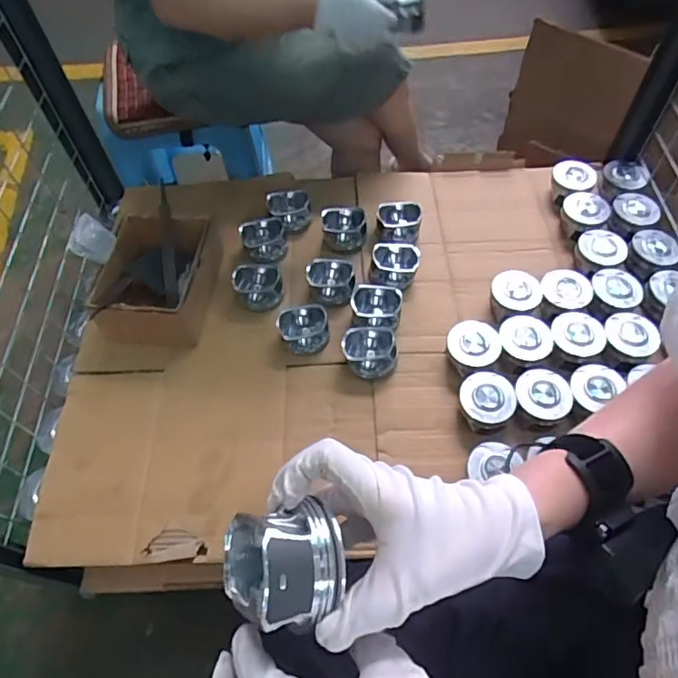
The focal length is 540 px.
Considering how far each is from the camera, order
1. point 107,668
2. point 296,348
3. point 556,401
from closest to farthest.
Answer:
1. point 556,401
2. point 296,348
3. point 107,668

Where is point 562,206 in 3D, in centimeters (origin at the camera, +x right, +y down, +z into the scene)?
(38.2, -22.7, 92.4)

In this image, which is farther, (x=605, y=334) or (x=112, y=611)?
(x=112, y=611)

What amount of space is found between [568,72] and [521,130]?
6.12 inches

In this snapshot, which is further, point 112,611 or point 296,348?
point 112,611

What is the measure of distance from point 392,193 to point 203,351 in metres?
0.473

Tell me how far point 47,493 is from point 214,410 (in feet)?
0.794

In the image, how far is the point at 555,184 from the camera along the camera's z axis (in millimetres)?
950

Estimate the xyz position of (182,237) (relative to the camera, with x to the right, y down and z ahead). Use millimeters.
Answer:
(-249, -162, 861)

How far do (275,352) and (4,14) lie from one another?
577mm

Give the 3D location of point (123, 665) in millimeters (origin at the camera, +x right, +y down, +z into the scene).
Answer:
(-370, 561, 929)

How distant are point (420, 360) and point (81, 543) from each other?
52.2 centimetres

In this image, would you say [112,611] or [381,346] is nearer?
[381,346]

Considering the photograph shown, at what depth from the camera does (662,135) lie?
87.9 cm

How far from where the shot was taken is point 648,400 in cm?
37.2

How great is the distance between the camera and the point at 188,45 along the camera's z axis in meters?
0.793

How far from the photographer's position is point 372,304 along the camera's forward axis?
845 millimetres

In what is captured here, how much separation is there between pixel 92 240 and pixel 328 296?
1.160 feet

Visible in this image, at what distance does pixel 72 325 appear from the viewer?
34.26 inches

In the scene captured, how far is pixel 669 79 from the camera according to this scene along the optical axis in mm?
834

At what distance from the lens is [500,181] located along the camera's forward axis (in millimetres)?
1010

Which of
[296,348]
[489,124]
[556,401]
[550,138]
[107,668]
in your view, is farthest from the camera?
[489,124]

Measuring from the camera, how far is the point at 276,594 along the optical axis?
0.282 meters
